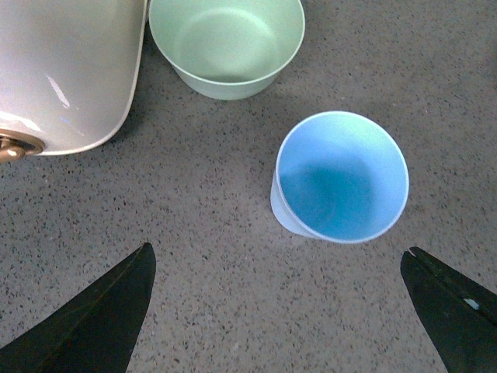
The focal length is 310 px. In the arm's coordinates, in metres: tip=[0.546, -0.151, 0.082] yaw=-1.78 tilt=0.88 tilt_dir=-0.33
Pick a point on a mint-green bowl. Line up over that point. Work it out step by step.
Mint-green bowl: pixel (228, 47)
Spot straight below the gripper: (229, 282)
Error right in the picture ≈ -0.010 m
Error up in the picture ≈ 0.200 m
Picture right, in the arm's axes = (cos(yaw), sin(yaw)) = (cos(-1.78), sin(-1.78)) = (-0.208, -0.978)
Picture up, in the arm's axes = (-sin(yaw), cos(yaw)) = (0.978, -0.208)
Move = error right × picture right + error up × picture up = -0.010 × (-0.208, -0.978) + 0.200 × (0.978, -0.208) = (0.198, -0.032) m
New position = tip + move = (0.546, -0.151) + (0.198, -0.032) = (0.744, -0.183) m
Length of the move = √(0.198² + (-0.032)²) = 0.201 m
Lined up before the move (within 0.02 m)? 0.201 ≥ 0.02, so no
